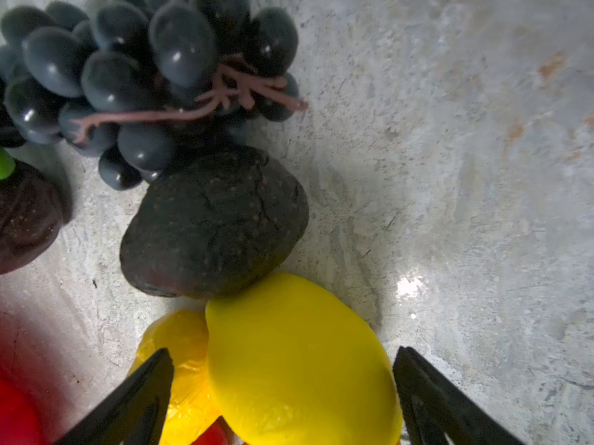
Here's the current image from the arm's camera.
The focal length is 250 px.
1. For the lemon at (302, 388) to end up at the crinkled yellow fruit at (182, 338), does it shift right or left?
left
2. If the gripper picked up the crinkled yellow fruit at (182, 338), would it bring it closer to the camera or farther from the camera to place it at the lemon at (302, 388)?
closer
3. Should a helper move the avocado at (214, 223) left or right, as seen here, to put it in line with the gripper?
right
